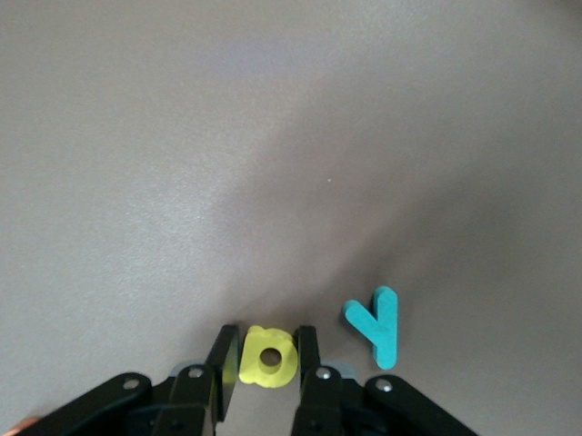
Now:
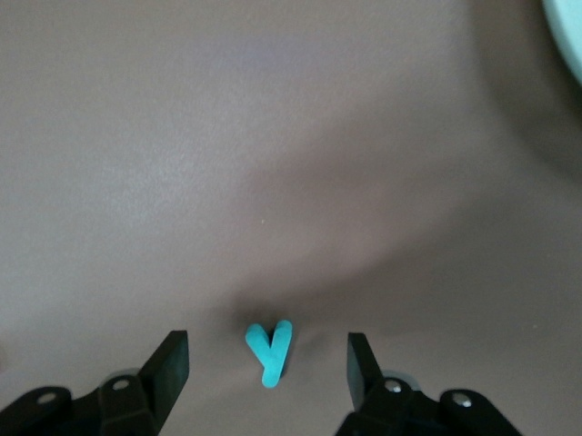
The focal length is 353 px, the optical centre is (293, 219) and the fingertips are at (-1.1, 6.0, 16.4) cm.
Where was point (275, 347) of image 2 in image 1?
[383, 318]
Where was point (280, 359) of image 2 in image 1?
[392, 331]
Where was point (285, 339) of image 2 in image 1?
[392, 306]
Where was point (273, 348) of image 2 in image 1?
[380, 320]
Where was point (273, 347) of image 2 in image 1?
[380, 319]
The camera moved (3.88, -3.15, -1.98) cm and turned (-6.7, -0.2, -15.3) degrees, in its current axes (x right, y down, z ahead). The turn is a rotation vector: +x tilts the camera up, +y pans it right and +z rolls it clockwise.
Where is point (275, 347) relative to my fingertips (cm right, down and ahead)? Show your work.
Match in image 1: (383, 318)
Lens distortion: small
Corrected for the turn = (383, 318) rotated by (6.7, 0.2, 15.3) degrees = (359, 295)
Disparity in x = 359 - 275 = 84 px
Pixels from centre = 359 - 293 = 66 px
Depth = (focal length * move right - pixels from centre * move ahead) / disparity = (353 * 3.88 - 66 * (-1.98)) / 84 = (1369.64 - (-130.68)) / 84 = 1500.32 / 84 = 17.9 cm
Right of the camera = (x - centre x) * depth / focal length = (275 - 293) * 17.9 / 353 = -0.9 cm
Down from the camera = (y - centre y) * depth / focal length = (347 - 219) * 17.9 / 353 = 6.5 cm
From the fingertips = (right, down, depth) - fingertips = (-0.9, 6.5, 17.9) - (-1.1, 6.0, 16.4) = (0.2, 0.5, 1.5) cm
Would closing now pinch that exact spot? maybe
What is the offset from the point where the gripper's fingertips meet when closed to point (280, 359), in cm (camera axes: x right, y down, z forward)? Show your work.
Match in image 1: (392, 331)
Lens distortion: small
Corrected for the turn = (392, 331) rotated by (6.7, 0.2, 15.3) degrees = (363, 309)
Disparity in x = 363 - 280 = 83 px
Pixels from centre = 363 - 293 = 70 px
Depth = (focal length * move right - pixels from centre * move ahead) / disparity = (353 * 3.88 - 70 * (-1.98)) / 83 = (1369.64 - (-138.6)) / 83 = 1508.24 / 83 = 18.2 cm
Right of the camera = (x - centre x) * depth / focal length = (280 - 293) * 18.2 / 353 = -0.7 cm
Down from the camera = (y - centre y) * depth / focal length = (359 - 219) * 18.2 / 353 = 7.2 cm
From the fingertips = (right, down, depth) - fingertips = (-0.7, 7.2, 18.2) - (-1.1, 6.0, 16.4) = (0.4, 1.2, 1.8) cm
Would closing now pinch that exact spot? no
